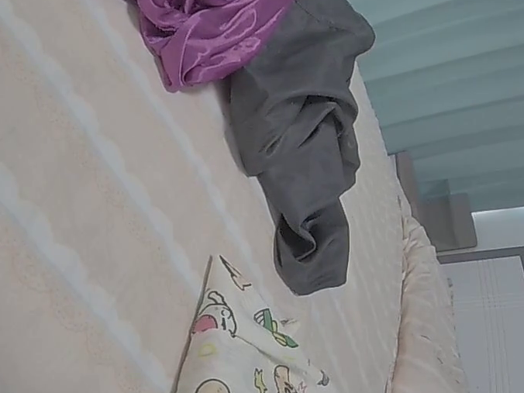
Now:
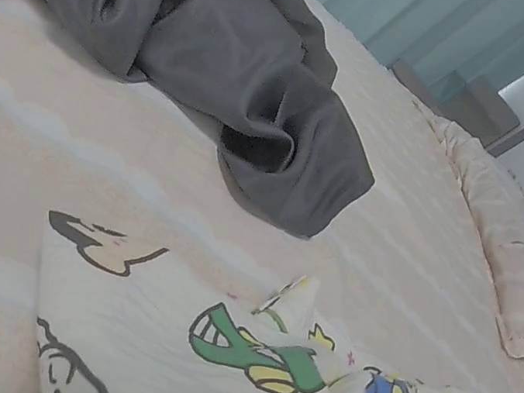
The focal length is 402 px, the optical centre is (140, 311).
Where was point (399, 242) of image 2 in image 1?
[342, 310]
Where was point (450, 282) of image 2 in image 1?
[364, 346]
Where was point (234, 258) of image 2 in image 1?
[267, 298]
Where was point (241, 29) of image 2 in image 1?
[319, 174]
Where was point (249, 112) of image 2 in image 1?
[302, 223]
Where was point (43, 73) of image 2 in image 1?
[220, 164]
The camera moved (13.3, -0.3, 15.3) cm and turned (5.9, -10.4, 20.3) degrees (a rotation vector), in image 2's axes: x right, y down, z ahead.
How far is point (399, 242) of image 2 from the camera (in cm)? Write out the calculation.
In image 1: (342, 310)
Lens distortion: too large to triangulate
Depth by eye: about 34.4 cm
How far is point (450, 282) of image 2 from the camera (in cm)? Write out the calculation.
In image 1: (364, 346)
Lens distortion: too large to triangulate
Depth by eye: about 40.4 cm
